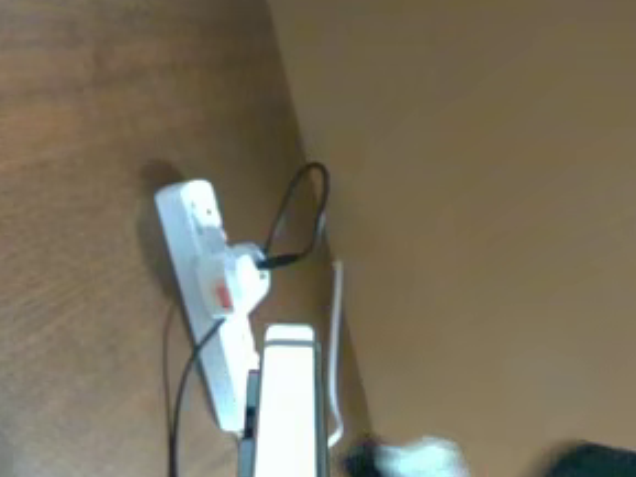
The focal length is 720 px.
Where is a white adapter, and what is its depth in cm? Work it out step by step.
Pixel: (223, 280)
Edge pixels: (188, 313), (266, 291)
Size in the image = sqrt((266 - 188)**2 + (313 - 291)**2) = 81 px
Physical size ~ 6.4 cm
Distance = focal length * physical size / size in the image = 720 * 6.4 / 81 = 56.9 cm
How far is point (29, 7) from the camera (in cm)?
44.3
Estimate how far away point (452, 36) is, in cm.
82.4
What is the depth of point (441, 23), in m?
0.825
